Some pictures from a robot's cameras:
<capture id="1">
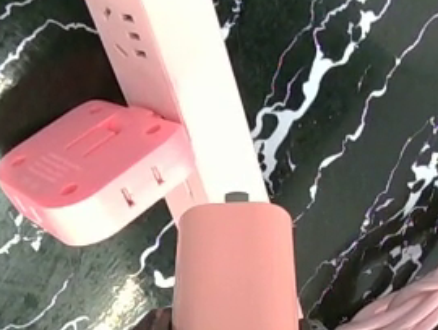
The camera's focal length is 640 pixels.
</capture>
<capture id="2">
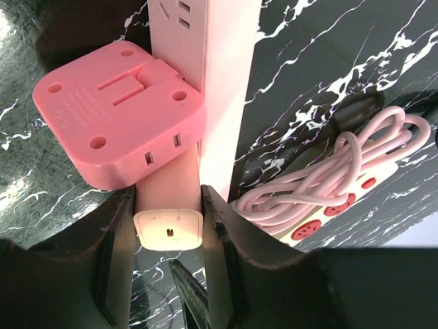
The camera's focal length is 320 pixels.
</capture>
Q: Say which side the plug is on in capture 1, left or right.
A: Left.
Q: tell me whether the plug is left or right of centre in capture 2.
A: Left.
